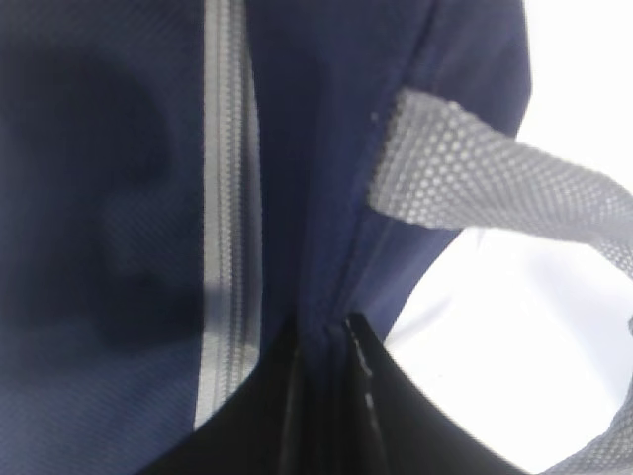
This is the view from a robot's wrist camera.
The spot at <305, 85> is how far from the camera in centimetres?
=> 13.0
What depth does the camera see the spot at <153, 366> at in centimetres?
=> 14.4
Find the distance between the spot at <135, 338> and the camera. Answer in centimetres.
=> 14.2
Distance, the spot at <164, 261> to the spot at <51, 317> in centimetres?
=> 3.4
